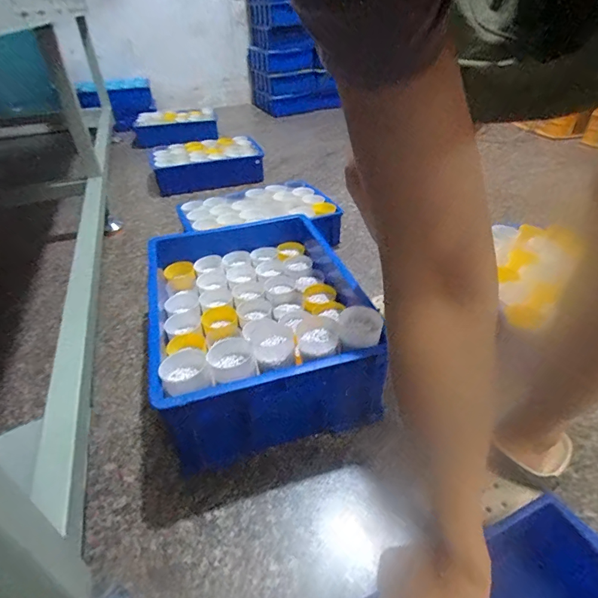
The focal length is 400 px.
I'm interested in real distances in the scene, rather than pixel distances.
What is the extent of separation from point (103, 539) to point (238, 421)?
0.763 feet

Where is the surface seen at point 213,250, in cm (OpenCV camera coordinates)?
(-18.7, -10.6, 88.3)

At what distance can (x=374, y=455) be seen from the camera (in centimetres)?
59.7

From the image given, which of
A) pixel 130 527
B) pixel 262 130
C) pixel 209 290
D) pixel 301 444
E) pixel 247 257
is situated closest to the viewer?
pixel 130 527

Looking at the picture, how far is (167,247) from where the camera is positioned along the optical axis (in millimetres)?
833

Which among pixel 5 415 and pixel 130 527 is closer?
pixel 130 527

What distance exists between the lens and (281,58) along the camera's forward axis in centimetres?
194.2

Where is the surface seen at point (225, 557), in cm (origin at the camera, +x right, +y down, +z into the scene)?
(-9.4, 32.8, 51.0)

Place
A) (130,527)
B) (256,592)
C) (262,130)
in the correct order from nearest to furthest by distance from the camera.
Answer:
(256,592) → (130,527) → (262,130)

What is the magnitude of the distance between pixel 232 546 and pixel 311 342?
0.929 feet

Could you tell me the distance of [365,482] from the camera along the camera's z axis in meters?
0.571

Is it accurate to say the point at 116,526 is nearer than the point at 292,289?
Yes

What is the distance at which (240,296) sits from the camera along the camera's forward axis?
78.7 centimetres

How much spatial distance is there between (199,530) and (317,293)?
0.432m

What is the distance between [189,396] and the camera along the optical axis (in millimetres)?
510

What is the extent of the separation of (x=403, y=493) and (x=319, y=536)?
0.421 feet

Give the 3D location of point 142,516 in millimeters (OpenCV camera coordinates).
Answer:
(-216, 299, 553)

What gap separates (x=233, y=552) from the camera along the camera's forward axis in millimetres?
515

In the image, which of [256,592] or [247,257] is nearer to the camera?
[256,592]

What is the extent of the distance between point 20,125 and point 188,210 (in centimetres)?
135.4

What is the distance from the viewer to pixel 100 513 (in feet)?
1.821

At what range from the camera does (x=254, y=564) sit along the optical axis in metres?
0.501

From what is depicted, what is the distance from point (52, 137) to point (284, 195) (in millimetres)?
1601
